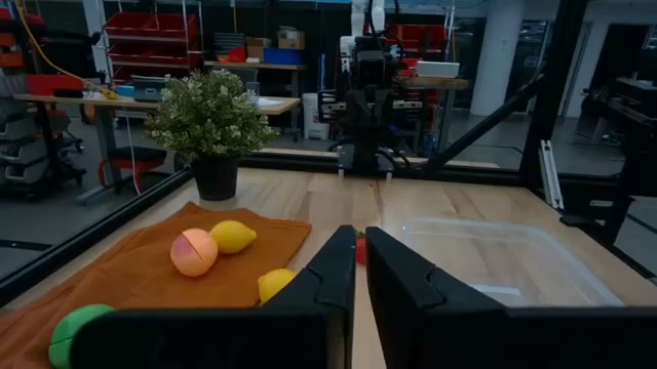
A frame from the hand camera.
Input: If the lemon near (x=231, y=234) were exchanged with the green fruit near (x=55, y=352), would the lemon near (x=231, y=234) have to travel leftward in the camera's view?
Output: Yes
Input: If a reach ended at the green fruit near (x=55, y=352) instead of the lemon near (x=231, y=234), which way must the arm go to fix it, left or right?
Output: Right
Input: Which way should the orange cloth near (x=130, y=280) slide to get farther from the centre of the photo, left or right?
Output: Left
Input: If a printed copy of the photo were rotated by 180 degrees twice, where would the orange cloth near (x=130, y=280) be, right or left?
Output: Left
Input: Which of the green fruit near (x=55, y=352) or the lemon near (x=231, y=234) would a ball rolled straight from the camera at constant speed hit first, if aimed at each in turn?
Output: The green fruit
